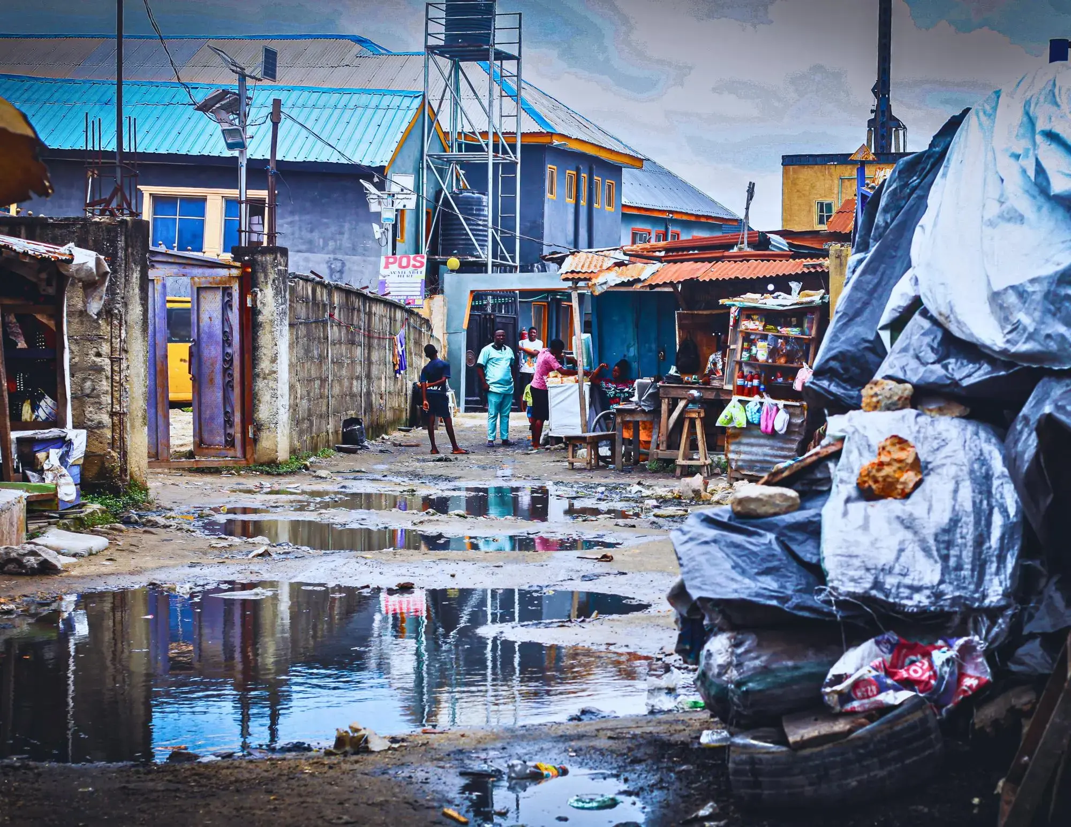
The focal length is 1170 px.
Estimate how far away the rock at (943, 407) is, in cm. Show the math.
Edge pixels: (917, 405), (970, 409)
Real size ~ 21.2 cm
Size in the image = sqrt((970 - 917)**2 + (409 - 405)**2) = 53 px
Distance from the camera = focal length * real size / size in the image = 1170 * 21.2 / 53 = 468.0 cm
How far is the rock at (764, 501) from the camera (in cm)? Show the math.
Edge pixels: (730, 501), (800, 501)
Real size ~ 28.0 cm
Size in the image = 800 - 730 = 70 px
Distance from the camera = focal length * real size / size in the image = 1170 * 28.0 / 70 = 468.0 cm
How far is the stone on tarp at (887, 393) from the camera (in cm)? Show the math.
Edge pixels: (861, 393), (913, 393)
Real size ~ 21.5 cm
Size in the image = 913 - 861 = 52 px
Distance from the camera = focal length * real size / size in the image = 1170 * 21.5 / 52 = 483.8 cm
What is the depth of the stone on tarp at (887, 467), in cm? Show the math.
Edge pixels: (856, 479), (922, 478)
Real size ~ 24.9 cm
Size in the image = sqrt((922 - 856)**2 + (479 - 478)**2) = 66 px
Distance from the camera = focal length * real size / size in the image = 1170 * 24.9 / 66 = 441.4 cm
